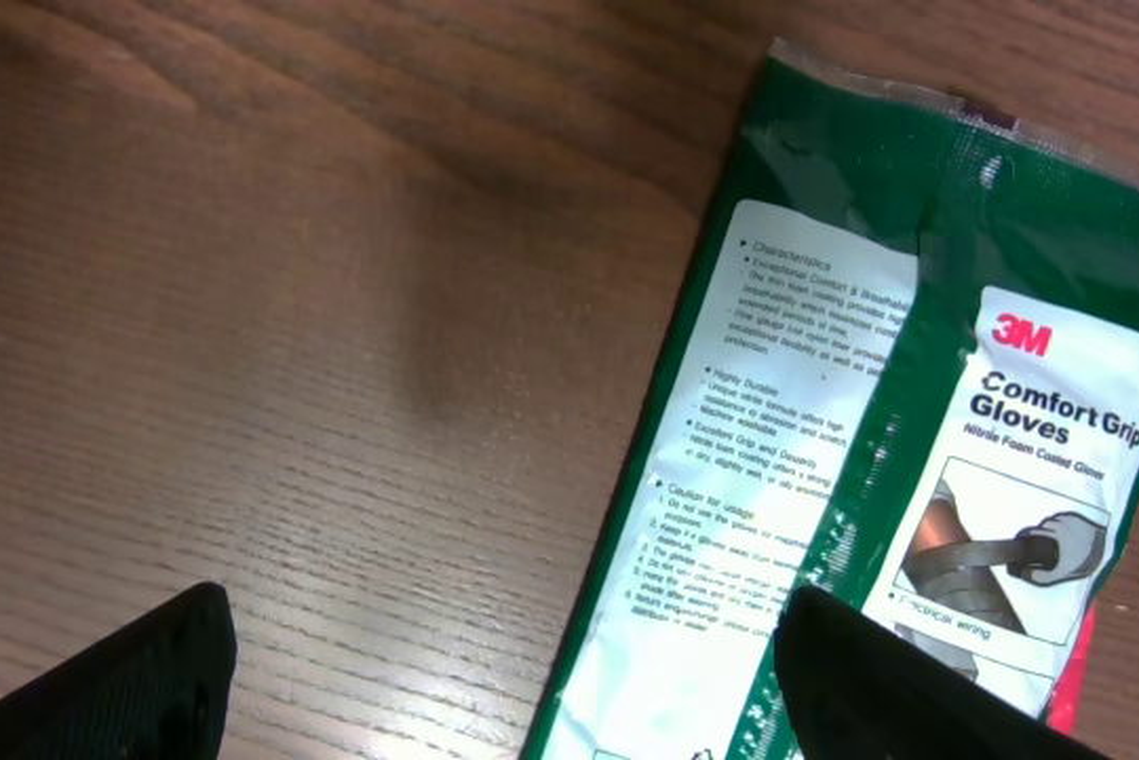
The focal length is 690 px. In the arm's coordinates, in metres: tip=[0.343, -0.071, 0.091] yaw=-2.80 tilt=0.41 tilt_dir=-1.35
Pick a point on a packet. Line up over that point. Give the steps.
Packet: pixel (914, 355)
Where the gripper would land: (479, 479)
Offset right in the image ≈ 0.113 m
Offset up in the image ≈ 0.036 m
Image right, in the arm's axes = (cos(yaw), sin(yaw)) = (cos(-2.80), sin(-2.80)) = (-0.942, -0.335)
Image up, in the arm's axes = (-sin(yaw), cos(yaw)) = (0.335, -0.942)
Move = offset right × image right + offset up × image up = 0.113 × (-0.942, -0.335) + 0.036 × (0.335, -0.942) = (-0.094, -0.072) m
Goal = tip + move = (0.343, -0.071) + (-0.094, -0.072) = (0.249, -0.143) m
Distance to move = √((-0.094)² + (-0.072)²) = 0.118 m
Lined up to begin with (within 0.02 m)? 0.118 ≥ 0.02, so no
